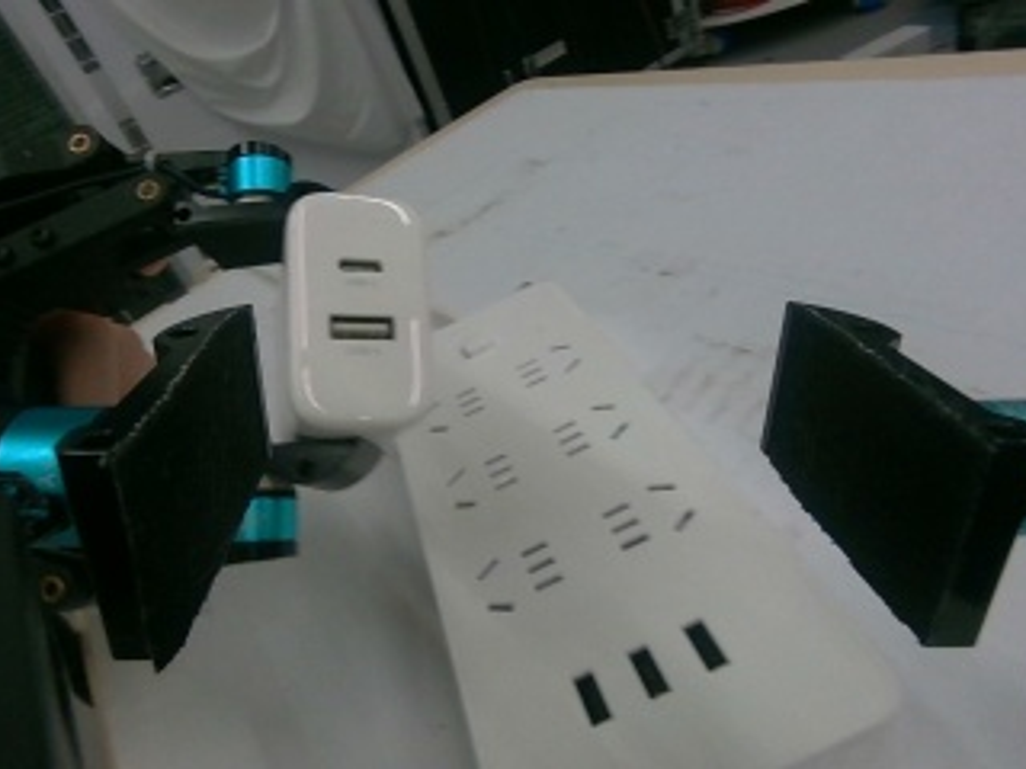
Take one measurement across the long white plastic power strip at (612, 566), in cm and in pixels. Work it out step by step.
Actual size ≈ 8.8 cm
Opposite edges: (461, 690), (722, 478)
Size in the image = sqrt((722 - 461)^2 + (690 - 478)^2) = 336 px
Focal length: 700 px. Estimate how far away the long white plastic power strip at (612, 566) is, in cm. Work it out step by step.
Distance = focal length * actual size / size in the image = 700 * 8.8 / 336 = 18.3 cm
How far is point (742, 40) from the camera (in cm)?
240.9
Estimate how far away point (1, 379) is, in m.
0.165
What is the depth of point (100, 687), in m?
0.259
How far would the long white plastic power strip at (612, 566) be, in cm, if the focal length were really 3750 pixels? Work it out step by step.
Distance = focal length * actual size / size in the image = 3750 * 8.8 / 336 = 98.2 cm
